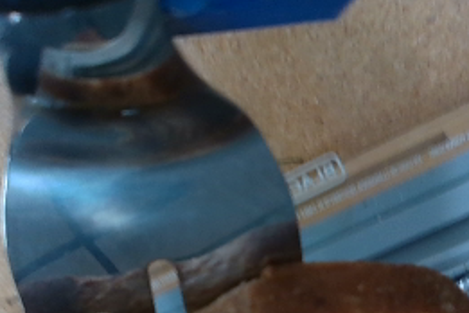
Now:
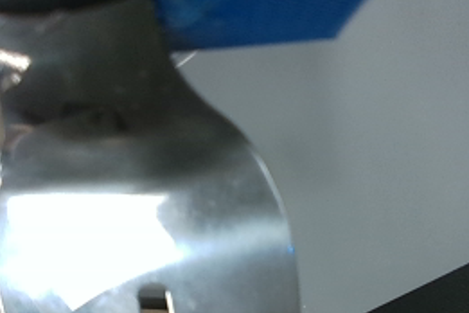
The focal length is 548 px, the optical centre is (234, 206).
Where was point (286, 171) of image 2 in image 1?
out of view
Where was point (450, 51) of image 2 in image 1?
out of view
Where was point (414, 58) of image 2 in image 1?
out of view
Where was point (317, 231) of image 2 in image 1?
out of view
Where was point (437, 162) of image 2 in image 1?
out of view
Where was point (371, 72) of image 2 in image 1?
out of view
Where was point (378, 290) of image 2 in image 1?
out of view
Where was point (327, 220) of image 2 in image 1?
out of view
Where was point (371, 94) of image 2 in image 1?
out of view
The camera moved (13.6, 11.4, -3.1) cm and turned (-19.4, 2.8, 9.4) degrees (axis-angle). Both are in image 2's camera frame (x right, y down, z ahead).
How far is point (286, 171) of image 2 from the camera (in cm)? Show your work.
Match in image 1: out of view, so can't triangulate
Estimated depth ≈ 18.7 cm
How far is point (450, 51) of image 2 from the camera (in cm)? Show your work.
Match in image 1: out of view, so can't triangulate
Estimated depth ≈ 16.4 cm
